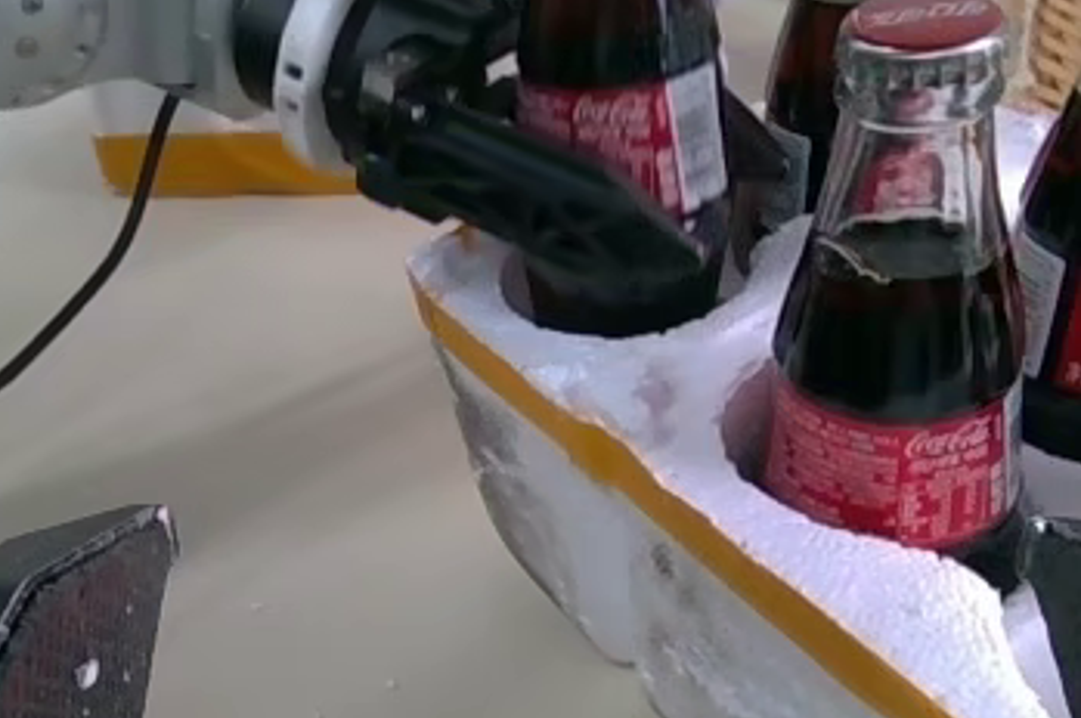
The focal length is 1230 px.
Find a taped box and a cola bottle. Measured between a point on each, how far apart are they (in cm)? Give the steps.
Taped box: pixel (859, 688), depth ≈ 21.6 cm
Cola bottle: pixel (896, 447), depth ≈ 23.0 cm
Offset across the image ≈ 4.5 cm
Depth offset = 23.0 - 21.6 = 1.4 cm
Total distance = sqrt(offset across the image^2 + depth offset^2) = sqrt(4.5^2 + 1.4^2) = 4.7 cm
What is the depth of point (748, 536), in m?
0.232
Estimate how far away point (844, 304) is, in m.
0.224
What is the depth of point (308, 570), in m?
0.393
